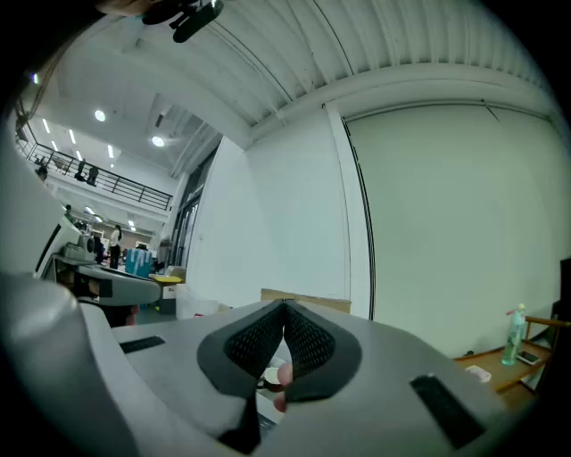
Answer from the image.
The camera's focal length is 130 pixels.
In this image, the depth of the surface at column 268, row 288 is roughly 0.90 metres.
Of the surface at column 307, row 120 and the surface at column 390, row 234, the more distant from the viewpoint is the surface at column 307, row 120.
The z-distance from the camera to the surface at column 181, row 170 is 4.45 metres.
The surface at column 181, row 170 lies at a distance from the surface at column 260, row 283 of about 6.14 metres.
